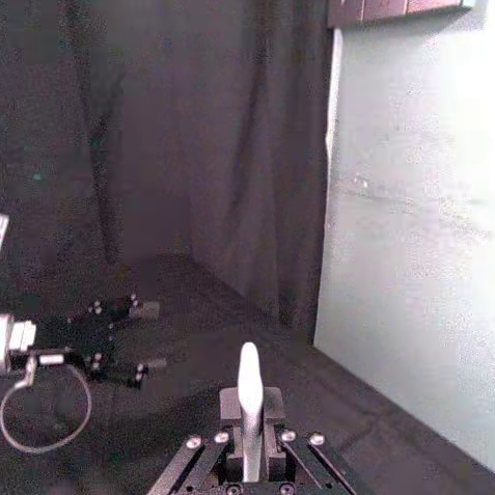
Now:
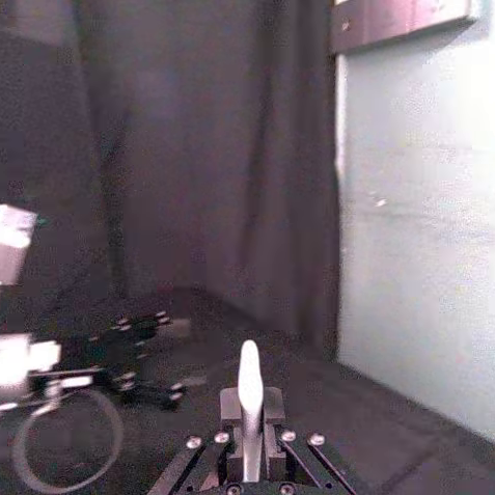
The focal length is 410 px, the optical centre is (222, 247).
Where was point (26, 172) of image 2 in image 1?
[16, 141]
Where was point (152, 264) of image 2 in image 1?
[140, 232]
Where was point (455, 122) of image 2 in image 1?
[442, 112]
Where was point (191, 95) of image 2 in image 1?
[182, 66]
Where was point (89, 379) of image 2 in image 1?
[63, 358]
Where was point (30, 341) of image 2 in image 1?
[9, 322]
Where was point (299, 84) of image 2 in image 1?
[293, 58]
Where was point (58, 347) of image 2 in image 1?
[35, 327]
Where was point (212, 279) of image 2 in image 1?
[198, 248]
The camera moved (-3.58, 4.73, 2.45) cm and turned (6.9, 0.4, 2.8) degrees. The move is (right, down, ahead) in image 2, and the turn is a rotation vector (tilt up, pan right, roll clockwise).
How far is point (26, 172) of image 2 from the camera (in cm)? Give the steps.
Same point in image 1: (16, 141)
Lens distortion: small
With the camera's turn undone = (16, 141) rotated by (-6.9, -0.4, -2.8) degrees = (13, 202)
Disparity in y = 202 - 172 = 30 px
Pixels from centre = 202 - 247 = -45 px
Depth = (focal length * move down - pixels from centre * move ahead) / disparity = (410 * 4.73 - (-45) * 2.45) / 30 = (1939.3 - (-110.25)) / 30 = 2049.55 / 30 = 68.3 cm
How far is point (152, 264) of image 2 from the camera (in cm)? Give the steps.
Same point in image 1: (140, 232)
Lens distortion: small
With the camera's turn undone = (140, 232) rotated by (-6.9, -0.4, -2.8) degrees = (137, 286)
Disparity in y = 286 - 264 = 22 px
Pixels from centre = 286 - 247 = 39 px
Depth = (focal length * move down - pixels from centre * move ahead) / disparity = (410 * 4.73 - 39 * 2.45) / 22 = (1939.3 - 95.55) / 22 = 1843.75 / 22 = 83.8 cm
